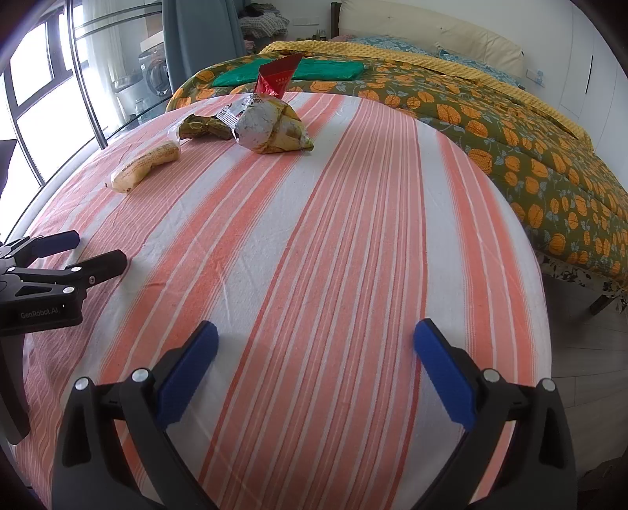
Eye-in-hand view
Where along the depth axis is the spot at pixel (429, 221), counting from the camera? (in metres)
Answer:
0.157
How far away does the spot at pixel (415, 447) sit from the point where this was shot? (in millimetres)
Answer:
76
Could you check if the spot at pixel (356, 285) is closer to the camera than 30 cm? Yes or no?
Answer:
Yes.
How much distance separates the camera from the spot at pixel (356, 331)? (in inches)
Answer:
4.4
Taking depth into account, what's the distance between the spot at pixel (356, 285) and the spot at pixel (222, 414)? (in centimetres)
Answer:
9.5
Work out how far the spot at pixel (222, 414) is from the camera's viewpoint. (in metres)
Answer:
0.087
